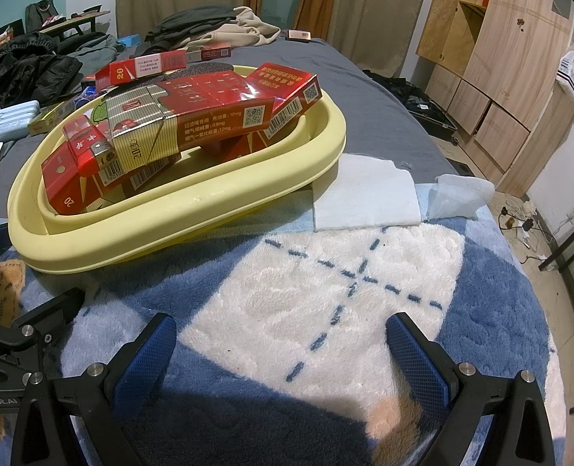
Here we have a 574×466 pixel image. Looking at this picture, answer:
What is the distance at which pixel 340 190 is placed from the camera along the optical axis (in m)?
0.150

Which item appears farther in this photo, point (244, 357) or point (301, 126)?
point (301, 126)

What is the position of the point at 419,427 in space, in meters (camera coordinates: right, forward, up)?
(0.055, 0.070, -0.079)

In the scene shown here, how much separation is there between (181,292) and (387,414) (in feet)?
0.346

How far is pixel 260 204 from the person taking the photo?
0.372ft

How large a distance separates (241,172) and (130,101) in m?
0.078

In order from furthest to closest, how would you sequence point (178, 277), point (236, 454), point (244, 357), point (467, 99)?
point (467, 99)
point (178, 277)
point (244, 357)
point (236, 454)

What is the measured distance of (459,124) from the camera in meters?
1.309

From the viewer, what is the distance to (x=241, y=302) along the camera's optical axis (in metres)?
0.107

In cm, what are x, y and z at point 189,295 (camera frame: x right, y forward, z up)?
(-4.5, 10.7, -2.8)

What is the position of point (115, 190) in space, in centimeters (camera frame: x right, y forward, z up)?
(-10.4, 12.6, 2.7)

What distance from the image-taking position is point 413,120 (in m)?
0.259

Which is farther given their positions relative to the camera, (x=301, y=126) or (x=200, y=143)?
(x=301, y=126)

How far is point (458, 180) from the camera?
5.39 inches

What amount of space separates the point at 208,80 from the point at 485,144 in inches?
66.08

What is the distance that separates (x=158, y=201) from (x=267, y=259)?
57 millimetres

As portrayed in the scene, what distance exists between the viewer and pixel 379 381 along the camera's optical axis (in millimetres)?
86

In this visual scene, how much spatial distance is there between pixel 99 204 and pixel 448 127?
5.744 ft

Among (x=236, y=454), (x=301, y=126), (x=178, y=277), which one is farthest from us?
(x=301, y=126)

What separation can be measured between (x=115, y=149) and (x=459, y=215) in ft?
0.669

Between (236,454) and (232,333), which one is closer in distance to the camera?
(236,454)

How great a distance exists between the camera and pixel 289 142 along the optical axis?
144 millimetres

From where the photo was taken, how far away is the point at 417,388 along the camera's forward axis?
70 mm
